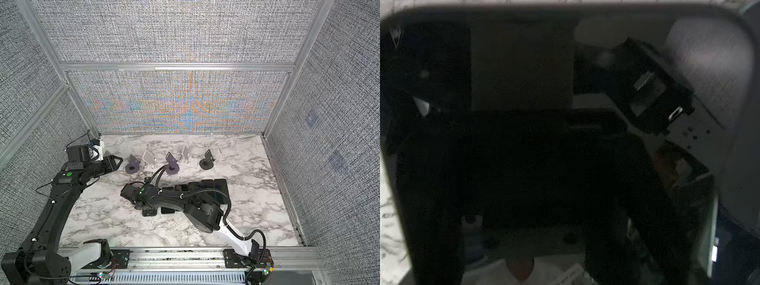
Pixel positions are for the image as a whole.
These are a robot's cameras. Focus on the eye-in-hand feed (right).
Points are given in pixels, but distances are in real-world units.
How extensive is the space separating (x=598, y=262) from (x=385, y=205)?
89 mm

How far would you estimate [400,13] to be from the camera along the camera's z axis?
89 mm

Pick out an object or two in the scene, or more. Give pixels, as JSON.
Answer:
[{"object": "phone", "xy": [522, 57]}]

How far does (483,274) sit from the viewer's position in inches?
3.17

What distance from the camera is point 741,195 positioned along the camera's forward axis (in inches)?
4.26

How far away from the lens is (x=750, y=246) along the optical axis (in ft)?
0.336

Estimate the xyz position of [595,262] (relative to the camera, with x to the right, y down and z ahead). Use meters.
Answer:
(0.007, 0.034, 0.088)

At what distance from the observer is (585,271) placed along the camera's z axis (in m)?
0.096

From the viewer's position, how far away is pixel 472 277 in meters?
0.086

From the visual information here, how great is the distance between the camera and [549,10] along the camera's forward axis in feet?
0.303

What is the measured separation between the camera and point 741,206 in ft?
0.338

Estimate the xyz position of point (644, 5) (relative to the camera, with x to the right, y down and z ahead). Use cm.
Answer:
(2.6, -4.7, 9.4)
